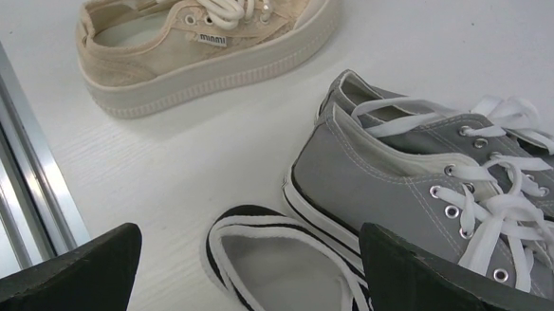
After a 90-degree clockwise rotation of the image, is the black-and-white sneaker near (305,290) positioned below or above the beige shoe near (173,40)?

Below

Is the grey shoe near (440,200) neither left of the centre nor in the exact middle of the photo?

Yes

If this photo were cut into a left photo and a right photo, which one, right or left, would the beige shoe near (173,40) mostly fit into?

Left

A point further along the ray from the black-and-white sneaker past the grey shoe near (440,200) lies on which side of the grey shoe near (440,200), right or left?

Right

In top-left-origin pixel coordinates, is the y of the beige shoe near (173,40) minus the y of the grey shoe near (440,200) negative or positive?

Negative

